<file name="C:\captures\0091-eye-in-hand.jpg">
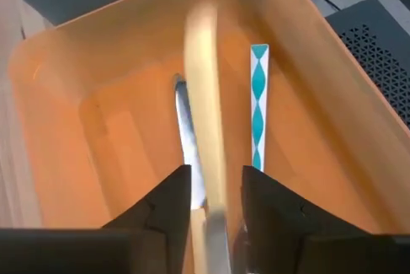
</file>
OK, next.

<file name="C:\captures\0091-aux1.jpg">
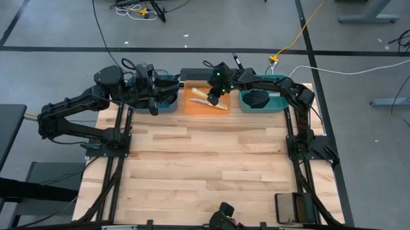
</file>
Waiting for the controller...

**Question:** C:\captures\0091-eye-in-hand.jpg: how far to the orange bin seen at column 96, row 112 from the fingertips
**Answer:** 6.0 inches.

